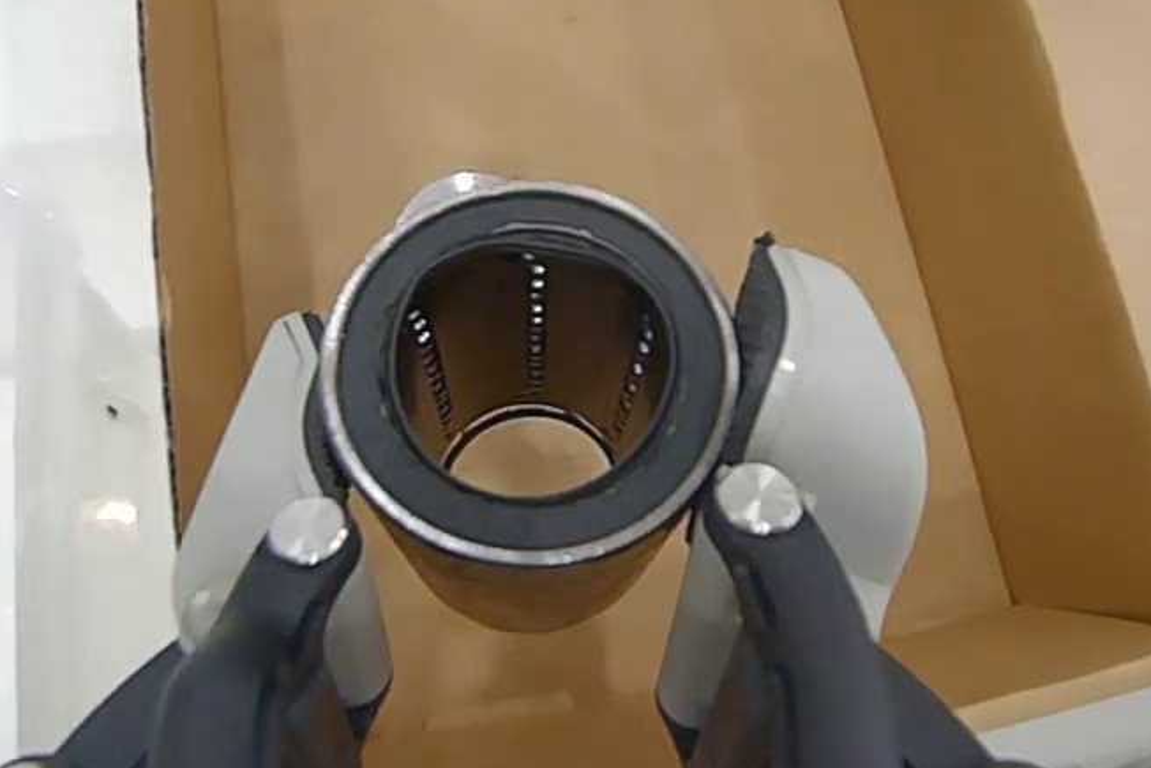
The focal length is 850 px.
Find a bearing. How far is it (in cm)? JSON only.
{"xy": [523, 534], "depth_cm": 9.6}
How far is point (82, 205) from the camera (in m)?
0.24
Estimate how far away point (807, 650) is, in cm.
7.4
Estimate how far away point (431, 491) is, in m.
0.10
